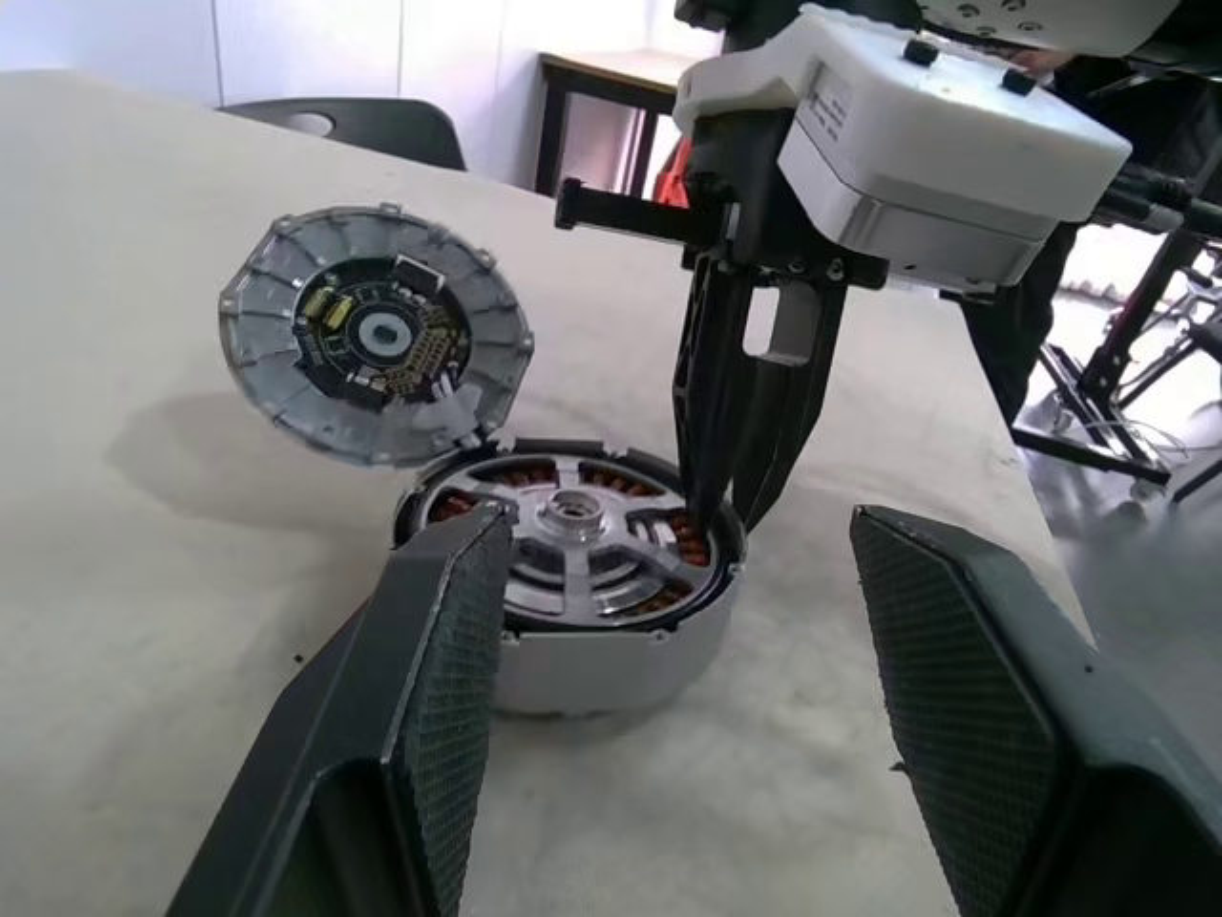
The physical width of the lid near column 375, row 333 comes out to 7.8 centimetres.
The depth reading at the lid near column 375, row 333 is 20.4 centimetres.
